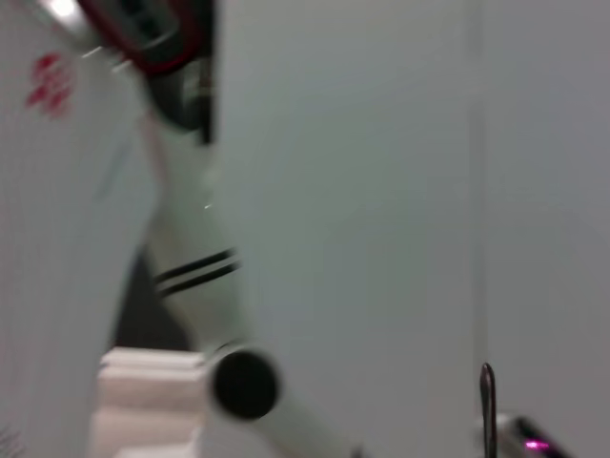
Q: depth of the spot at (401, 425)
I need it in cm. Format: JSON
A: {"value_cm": 75.6}
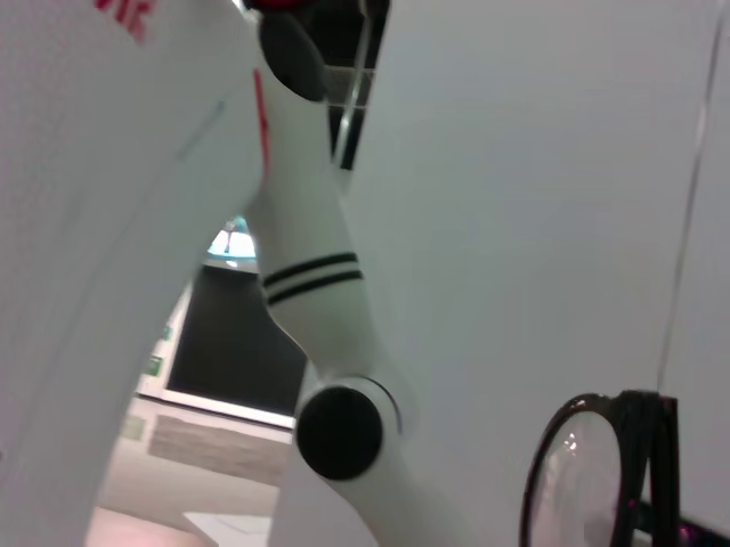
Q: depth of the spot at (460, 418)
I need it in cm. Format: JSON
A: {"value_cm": 72.7}
